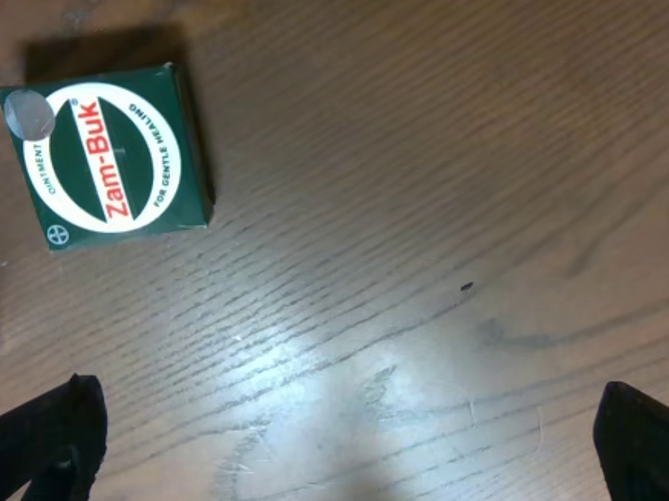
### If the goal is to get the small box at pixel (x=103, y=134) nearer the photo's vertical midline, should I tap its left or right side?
left

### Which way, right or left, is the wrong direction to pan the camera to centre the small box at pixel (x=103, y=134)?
right

